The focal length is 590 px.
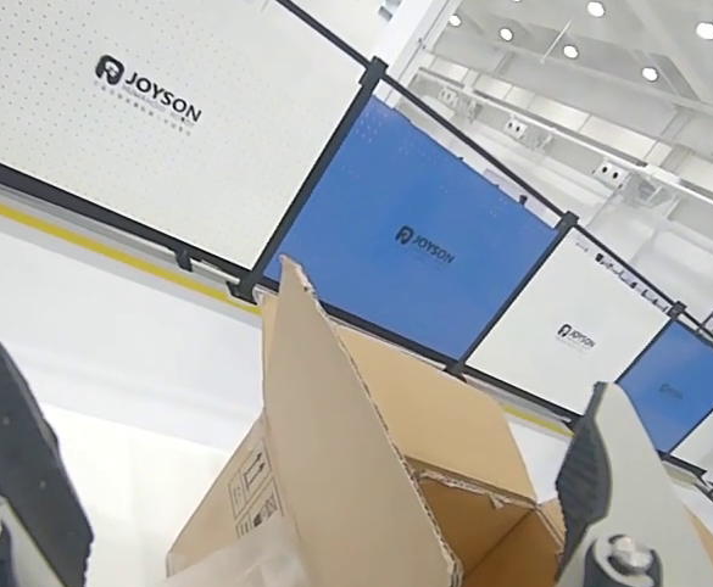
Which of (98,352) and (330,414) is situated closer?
(330,414)

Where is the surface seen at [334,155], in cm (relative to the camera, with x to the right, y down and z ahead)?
(-9.3, -58.6, 256.8)

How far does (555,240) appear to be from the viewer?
3280 millimetres

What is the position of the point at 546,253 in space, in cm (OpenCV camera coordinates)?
(103.4, -20.7, 331.1)

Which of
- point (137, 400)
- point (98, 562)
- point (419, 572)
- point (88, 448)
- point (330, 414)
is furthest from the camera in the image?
point (137, 400)

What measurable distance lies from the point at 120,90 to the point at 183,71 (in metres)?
0.24

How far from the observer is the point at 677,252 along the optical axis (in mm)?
8919

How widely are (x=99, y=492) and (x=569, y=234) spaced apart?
319.8cm

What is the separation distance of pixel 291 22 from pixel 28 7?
90.5 cm

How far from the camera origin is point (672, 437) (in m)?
4.89

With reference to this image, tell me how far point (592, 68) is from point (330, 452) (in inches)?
428.81

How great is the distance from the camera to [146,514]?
0.47 m

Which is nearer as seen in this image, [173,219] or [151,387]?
[151,387]

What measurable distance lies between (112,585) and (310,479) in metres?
0.22

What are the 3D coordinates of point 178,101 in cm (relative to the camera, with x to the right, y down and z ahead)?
(-66.3, -71.7, 220.5)

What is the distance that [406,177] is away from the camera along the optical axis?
2.76 m

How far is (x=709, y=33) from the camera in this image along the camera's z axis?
336.95 inches

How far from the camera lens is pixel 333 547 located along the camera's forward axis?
0.25 m

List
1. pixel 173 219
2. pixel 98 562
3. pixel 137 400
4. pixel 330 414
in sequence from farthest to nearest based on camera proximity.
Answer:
pixel 173 219 → pixel 137 400 → pixel 98 562 → pixel 330 414

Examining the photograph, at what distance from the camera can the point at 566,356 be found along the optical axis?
3832mm

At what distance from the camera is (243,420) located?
6.027 ft

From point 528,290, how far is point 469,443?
3.01m

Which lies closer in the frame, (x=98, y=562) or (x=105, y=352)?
(x=98, y=562)
